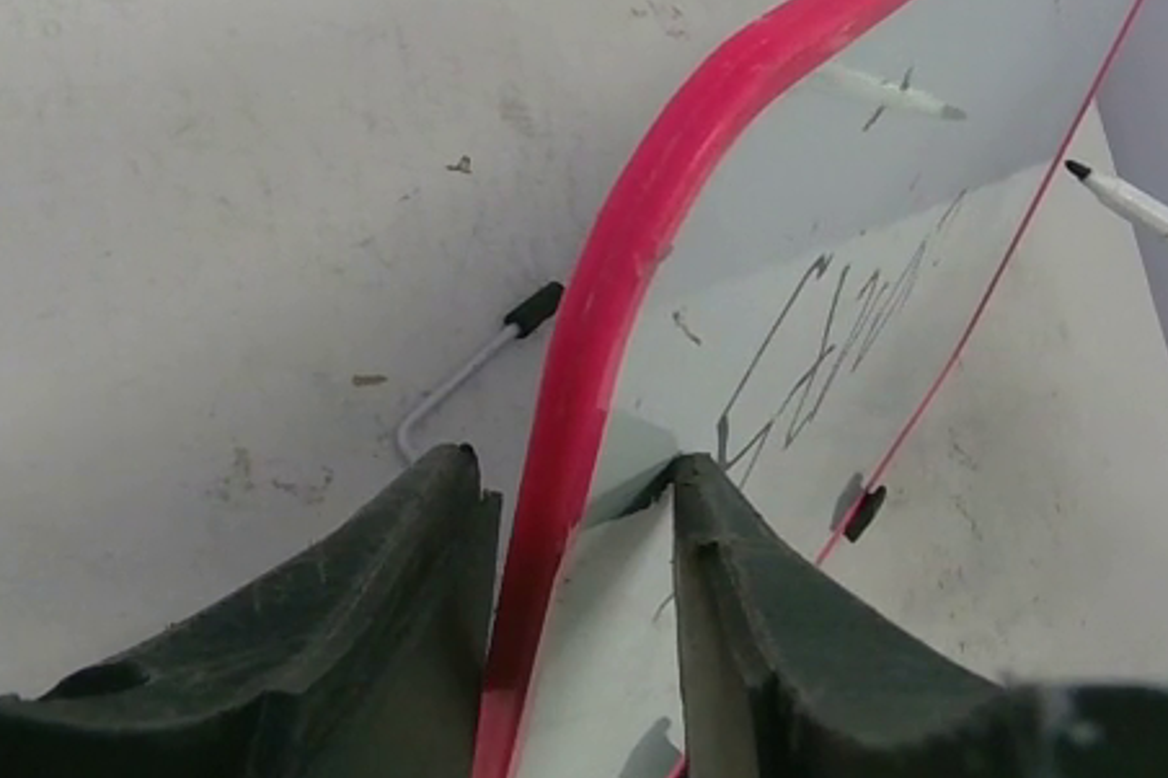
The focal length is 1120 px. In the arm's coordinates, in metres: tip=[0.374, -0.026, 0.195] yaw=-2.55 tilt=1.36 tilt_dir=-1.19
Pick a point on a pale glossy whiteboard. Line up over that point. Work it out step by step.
Pale glossy whiteboard: at (820, 208)
Going straight down, the gripper lands at: (71, 615)
Gap right in the image: about 0.016 m
Gap up in the image: about 0.034 m
Image right, in the arm's axes = (cos(yaw), sin(yaw)) = (cos(-2.55), sin(-2.55)) = (-0.830, -0.558)
Image up, in the arm's axes = (-sin(yaw), cos(yaw)) = (0.558, -0.830)
Move = gap right * image right + gap up * image up = 0.016 * (-0.830, -0.558) + 0.034 * (0.558, -0.830) = (0.006, -0.037) m
Target = tip + move = (0.374, -0.026) + (0.006, -0.037) = (0.380, -0.063) m
Distance to move = sqrt(0.006^2 + (-0.037)^2) = 0.037 m
Already lined up (within 0.02 m)? 0.037 >= 0.02, so no
